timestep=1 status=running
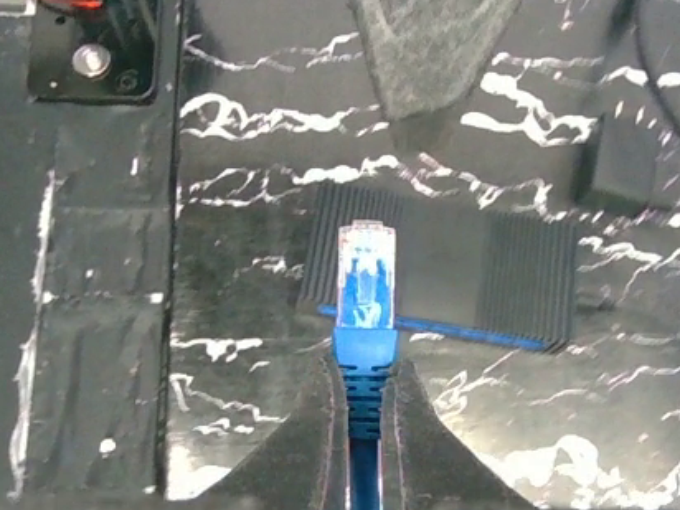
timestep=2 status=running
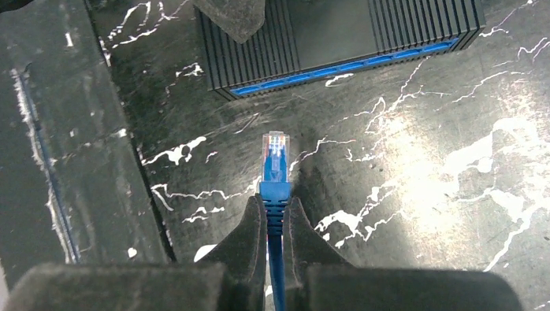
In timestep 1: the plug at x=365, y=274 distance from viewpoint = 146mm
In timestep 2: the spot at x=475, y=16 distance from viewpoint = 159mm
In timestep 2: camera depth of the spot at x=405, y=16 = 166mm
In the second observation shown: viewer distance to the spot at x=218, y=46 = 181mm
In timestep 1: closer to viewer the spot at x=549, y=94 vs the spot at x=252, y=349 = The spot at x=252, y=349
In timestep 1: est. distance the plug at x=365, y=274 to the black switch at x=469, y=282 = 222mm
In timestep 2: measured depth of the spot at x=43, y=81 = 237mm
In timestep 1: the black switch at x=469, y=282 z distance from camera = 359mm
